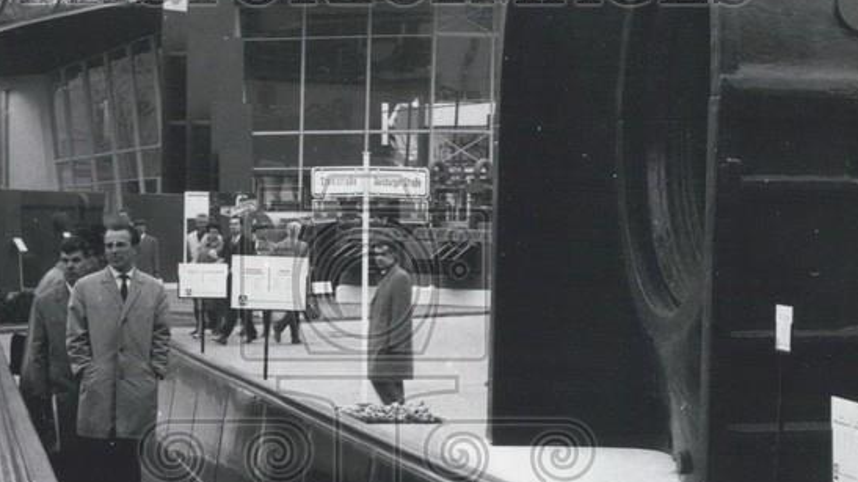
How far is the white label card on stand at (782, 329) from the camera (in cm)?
867.2
